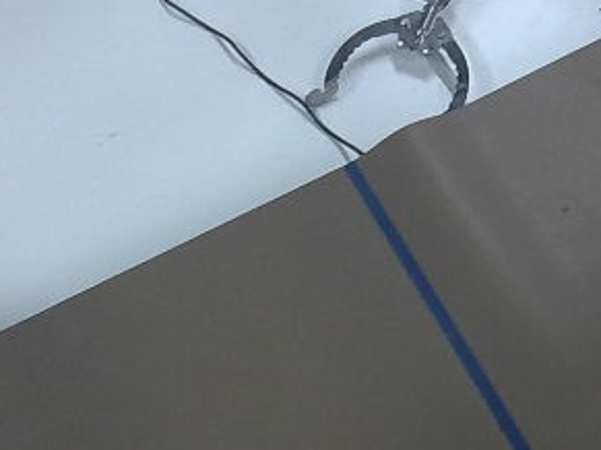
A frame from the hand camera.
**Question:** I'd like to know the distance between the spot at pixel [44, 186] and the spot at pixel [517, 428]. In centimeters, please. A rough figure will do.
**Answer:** 49cm

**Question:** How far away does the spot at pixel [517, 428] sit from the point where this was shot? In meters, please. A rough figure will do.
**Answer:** 0.62m

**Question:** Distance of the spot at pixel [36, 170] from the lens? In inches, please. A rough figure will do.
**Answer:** 35in

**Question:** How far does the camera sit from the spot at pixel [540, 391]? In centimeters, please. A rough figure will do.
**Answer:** 63cm

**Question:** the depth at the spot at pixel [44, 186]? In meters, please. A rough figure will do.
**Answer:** 0.89m

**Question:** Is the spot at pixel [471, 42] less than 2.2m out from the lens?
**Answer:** yes

